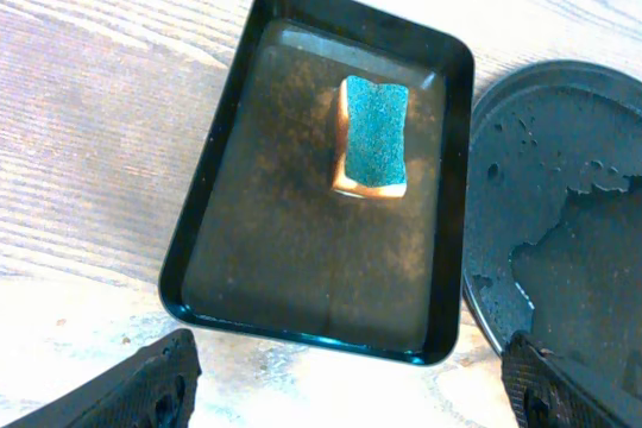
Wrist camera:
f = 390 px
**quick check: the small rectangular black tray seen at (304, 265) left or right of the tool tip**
left

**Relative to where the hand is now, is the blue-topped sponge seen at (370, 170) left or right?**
For the blue-topped sponge, it's right.

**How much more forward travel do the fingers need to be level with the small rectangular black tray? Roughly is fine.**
About 159 millimetres.

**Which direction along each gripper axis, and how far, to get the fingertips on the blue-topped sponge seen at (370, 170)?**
Move the gripper 14 millimetres right, 23 millimetres down and 196 millimetres forward.

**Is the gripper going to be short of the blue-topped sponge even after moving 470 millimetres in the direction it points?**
no

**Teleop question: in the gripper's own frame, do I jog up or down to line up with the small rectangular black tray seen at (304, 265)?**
Move down.

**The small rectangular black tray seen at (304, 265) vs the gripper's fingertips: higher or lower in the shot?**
In the shot, the small rectangular black tray seen at (304, 265) appears higher than the gripper's fingertips.

